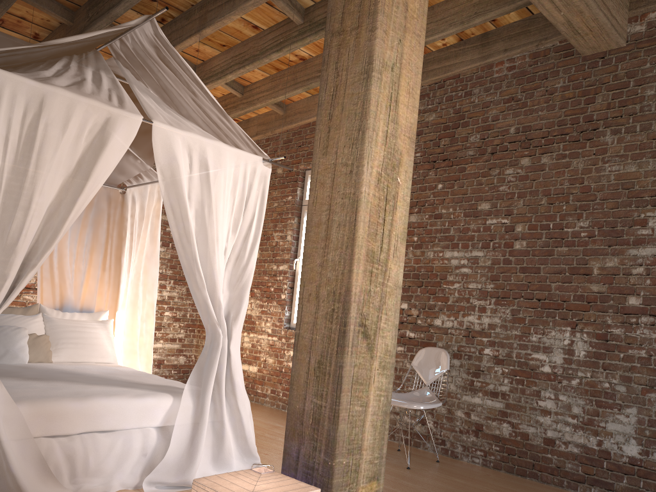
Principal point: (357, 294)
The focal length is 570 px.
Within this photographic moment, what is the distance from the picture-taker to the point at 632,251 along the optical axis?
3.86 meters

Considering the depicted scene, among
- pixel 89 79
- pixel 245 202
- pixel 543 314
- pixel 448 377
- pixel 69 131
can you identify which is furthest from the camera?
pixel 448 377

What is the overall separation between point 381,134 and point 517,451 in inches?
120

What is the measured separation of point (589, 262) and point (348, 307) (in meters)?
2.68

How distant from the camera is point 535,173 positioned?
4408 millimetres

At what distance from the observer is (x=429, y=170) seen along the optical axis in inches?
201

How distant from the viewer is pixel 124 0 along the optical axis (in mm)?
4122

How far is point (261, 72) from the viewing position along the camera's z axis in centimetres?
574

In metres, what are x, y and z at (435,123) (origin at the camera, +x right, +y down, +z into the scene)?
(0.71, -1.55, 5.11)

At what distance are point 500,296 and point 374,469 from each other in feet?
8.82

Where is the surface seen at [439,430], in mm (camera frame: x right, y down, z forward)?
(712, 1143, 4775)

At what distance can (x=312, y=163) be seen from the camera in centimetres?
220

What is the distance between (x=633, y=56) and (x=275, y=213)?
393 cm

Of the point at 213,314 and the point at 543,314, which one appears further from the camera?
the point at 543,314

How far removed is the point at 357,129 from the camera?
205cm

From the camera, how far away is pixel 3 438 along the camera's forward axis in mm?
2671

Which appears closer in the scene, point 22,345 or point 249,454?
point 249,454

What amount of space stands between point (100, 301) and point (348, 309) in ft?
13.2

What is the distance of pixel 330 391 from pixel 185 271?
72.1 inches

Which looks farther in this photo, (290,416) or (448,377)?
(448,377)

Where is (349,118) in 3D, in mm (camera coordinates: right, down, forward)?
(-28, -653, 2088)

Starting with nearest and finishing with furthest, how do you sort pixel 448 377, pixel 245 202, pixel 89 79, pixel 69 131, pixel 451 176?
1. pixel 69 131
2. pixel 89 79
3. pixel 245 202
4. pixel 448 377
5. pixel 451 176

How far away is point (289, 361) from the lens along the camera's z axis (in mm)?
6150
